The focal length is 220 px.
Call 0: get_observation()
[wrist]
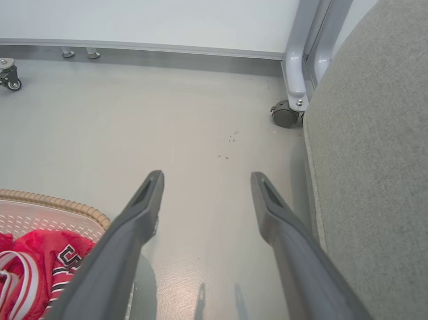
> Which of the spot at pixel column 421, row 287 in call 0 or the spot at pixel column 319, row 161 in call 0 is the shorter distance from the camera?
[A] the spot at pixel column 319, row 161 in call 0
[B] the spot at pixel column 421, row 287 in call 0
B
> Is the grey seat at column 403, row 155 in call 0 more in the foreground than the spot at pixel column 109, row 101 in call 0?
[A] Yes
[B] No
A
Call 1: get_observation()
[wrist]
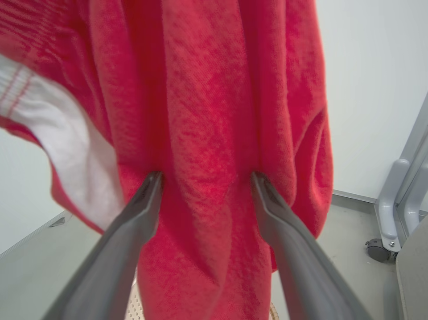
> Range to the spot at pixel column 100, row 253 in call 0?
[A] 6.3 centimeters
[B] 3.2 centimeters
A
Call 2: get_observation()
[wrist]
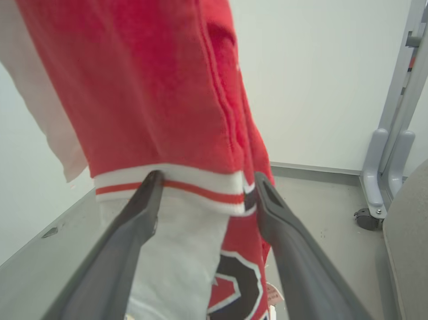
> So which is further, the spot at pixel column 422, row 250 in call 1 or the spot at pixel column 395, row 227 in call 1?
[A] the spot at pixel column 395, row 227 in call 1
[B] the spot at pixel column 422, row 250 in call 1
A
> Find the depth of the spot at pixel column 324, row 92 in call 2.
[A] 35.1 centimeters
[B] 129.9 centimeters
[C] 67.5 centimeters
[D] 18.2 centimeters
C
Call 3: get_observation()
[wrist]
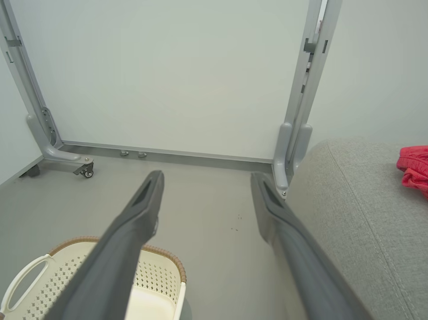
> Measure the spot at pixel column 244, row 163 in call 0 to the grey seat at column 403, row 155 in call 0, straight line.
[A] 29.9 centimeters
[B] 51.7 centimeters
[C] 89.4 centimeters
A
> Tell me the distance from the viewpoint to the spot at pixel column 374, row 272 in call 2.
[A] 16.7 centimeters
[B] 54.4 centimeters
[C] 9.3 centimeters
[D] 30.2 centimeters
B
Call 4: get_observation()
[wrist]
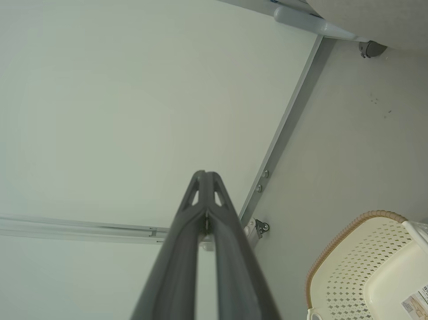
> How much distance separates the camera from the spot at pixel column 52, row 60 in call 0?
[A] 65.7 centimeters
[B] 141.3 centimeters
A
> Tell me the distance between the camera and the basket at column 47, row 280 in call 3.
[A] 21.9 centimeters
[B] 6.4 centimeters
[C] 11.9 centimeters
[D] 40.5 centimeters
D
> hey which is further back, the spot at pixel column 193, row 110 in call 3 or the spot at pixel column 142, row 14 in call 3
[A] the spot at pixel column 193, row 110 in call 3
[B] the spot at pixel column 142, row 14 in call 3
A
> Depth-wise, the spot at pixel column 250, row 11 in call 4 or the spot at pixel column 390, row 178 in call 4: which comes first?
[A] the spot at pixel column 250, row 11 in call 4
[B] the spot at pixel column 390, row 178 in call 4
B
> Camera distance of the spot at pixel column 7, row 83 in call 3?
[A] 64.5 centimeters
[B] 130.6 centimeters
A
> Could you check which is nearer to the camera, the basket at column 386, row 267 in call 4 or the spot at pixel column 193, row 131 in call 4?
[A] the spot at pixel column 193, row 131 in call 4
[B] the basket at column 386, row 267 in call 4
B
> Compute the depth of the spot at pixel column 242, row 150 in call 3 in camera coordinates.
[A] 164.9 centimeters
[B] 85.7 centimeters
B
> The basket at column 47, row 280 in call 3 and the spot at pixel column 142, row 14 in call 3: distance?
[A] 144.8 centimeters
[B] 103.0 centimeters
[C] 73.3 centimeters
C
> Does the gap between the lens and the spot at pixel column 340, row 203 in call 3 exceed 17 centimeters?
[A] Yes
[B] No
A
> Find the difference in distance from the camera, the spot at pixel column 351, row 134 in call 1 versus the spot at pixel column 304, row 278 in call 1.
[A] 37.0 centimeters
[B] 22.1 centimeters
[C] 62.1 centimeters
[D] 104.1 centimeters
C
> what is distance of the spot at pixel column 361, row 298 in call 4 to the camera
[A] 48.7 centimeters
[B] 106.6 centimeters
A
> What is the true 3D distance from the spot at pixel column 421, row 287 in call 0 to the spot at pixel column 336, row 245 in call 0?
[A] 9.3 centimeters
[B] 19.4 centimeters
A
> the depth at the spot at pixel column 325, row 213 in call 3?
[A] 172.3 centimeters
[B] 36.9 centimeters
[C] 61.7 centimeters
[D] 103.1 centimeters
B
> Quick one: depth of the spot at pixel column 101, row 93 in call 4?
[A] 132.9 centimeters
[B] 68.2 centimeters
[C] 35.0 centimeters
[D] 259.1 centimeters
B
